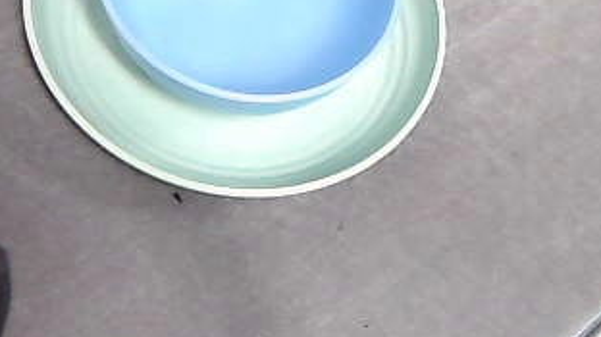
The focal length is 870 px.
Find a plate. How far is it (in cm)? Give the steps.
Location: (209, 149)
Opposite edges: (24, 16), (444, 16)
Apparent span = 444 - 24 = 420 px
Physical span ≈ 20.2 cm
Distance from the camera = focal length × physical span / apparent span = 870 × 20.2 / 420 = 41.8 cm
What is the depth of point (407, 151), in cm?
42.5
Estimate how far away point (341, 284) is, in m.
0.384
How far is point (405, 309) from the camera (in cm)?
38.4
